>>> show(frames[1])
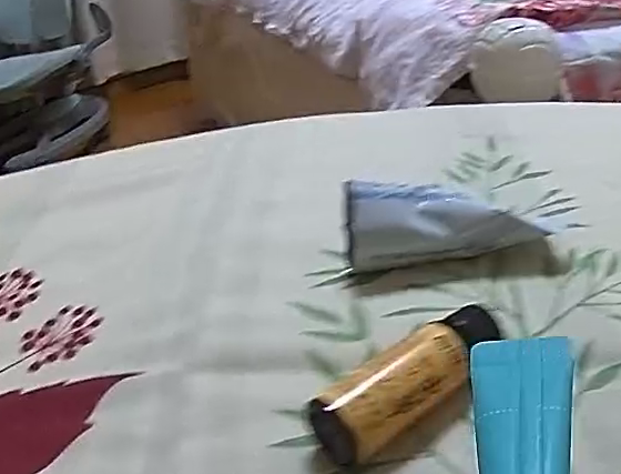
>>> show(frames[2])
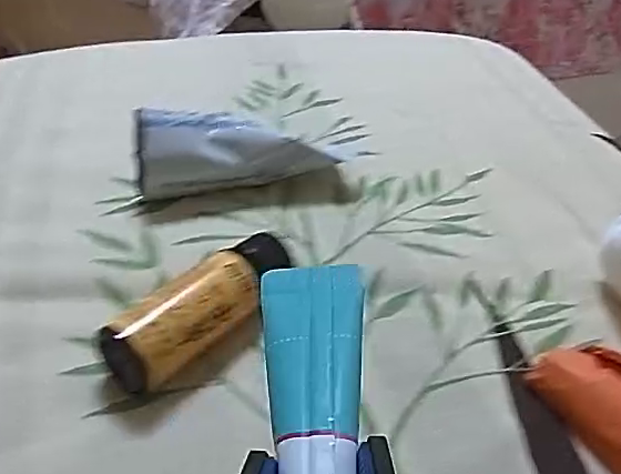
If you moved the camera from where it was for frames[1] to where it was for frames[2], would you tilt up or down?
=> Down.
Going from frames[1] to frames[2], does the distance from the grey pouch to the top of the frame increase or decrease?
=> Decrease.
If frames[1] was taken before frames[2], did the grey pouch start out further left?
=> No.
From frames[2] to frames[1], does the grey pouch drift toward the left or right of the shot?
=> Right.
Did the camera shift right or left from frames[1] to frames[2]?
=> Right.
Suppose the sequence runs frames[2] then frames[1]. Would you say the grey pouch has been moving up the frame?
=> No.
